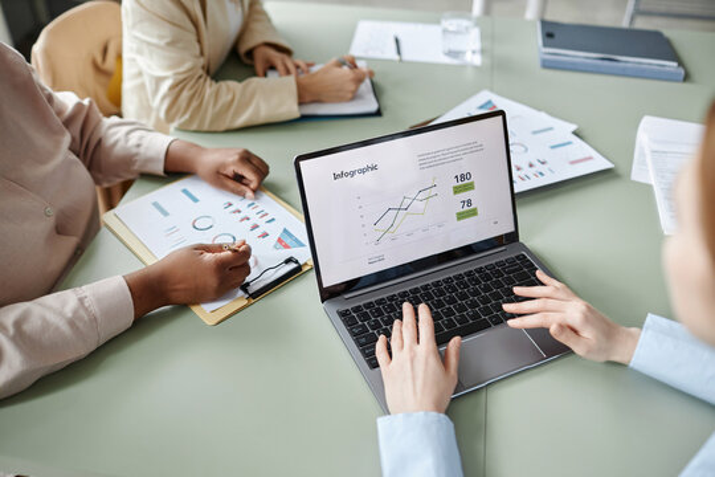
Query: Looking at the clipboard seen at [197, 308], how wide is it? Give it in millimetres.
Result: About 206 mm
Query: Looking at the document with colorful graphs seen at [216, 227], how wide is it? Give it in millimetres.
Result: About 173 mm
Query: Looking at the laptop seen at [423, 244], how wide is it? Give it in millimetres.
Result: About 367 mm
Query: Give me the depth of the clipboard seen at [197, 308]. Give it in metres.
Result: About 1.096 m
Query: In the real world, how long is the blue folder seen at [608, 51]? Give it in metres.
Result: About 0.285 m
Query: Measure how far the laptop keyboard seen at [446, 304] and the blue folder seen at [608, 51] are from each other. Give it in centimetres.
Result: About 77.6 cm
